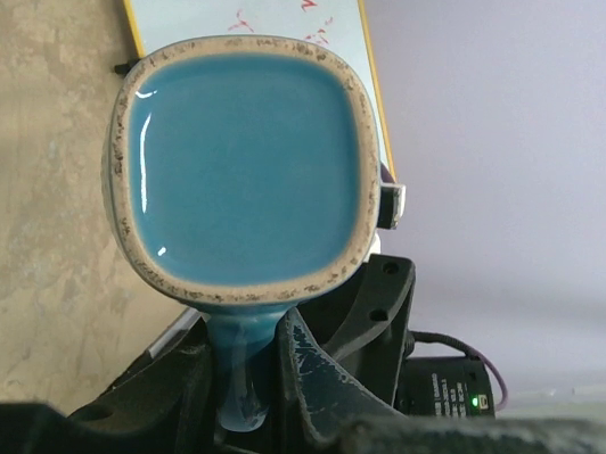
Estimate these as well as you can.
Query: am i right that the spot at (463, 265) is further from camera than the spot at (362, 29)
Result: yes
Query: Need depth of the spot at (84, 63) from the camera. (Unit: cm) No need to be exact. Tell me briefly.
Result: Looking through the camera, the spot at (84, 63) is about 44 cm away.
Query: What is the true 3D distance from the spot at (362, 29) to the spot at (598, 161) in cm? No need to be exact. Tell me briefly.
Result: The 3D distance between the spot at (362, 29) and the spot at (598, 161) comes to 34 cm.
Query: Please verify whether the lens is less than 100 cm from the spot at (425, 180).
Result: yes
